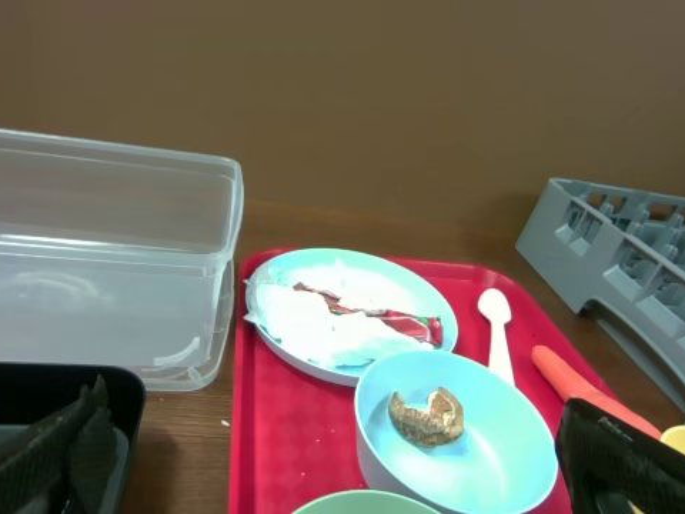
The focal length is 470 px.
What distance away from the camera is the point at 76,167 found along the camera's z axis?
0.406m

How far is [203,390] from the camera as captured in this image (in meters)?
0.319

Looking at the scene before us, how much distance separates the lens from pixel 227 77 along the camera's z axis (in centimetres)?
53.7

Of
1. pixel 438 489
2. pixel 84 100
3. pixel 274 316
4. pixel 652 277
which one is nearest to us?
pixel 438 489

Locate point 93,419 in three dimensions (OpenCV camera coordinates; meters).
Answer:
(-0.048, 0.031, 0.087)

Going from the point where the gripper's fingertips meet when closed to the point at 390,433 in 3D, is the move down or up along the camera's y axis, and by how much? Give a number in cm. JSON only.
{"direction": "down", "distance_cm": 8.1}

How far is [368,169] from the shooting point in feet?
2.013

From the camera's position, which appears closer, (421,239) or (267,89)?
(267,89)

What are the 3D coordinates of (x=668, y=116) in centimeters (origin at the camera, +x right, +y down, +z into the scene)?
(43.6, -18.8, 61.9)

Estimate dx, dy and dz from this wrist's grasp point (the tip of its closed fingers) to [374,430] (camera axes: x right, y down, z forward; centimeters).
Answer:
(2.3, 7.8, 20.3)

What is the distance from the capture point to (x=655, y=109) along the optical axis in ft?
2.006

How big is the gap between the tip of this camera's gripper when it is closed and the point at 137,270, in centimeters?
21.1

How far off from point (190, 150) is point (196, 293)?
33.8 centimetres

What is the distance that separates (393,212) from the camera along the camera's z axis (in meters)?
0.650

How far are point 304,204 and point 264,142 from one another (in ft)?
0.327

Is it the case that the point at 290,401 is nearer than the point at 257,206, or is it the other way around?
the point at 290,401

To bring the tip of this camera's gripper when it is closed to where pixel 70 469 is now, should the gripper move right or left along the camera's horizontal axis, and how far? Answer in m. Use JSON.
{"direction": "left", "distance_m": 0.046}

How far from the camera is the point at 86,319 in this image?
30.3 centimetres

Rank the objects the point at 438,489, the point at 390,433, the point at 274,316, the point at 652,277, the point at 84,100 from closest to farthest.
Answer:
1. the point at 438,489
2. the point at 390,433
3. the point at 274,316
4. the point at 652,277
5. the point at 84,100

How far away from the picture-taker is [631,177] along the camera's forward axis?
0.660 m

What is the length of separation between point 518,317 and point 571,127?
0.299 metres

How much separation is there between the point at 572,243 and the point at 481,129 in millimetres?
184

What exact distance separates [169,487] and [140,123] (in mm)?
442

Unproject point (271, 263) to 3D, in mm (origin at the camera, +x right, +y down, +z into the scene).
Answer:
(-68, 6, 442)

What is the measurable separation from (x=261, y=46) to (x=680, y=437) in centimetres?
51.3

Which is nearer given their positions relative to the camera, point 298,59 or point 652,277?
point 652,277

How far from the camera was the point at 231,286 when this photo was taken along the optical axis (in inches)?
16.19
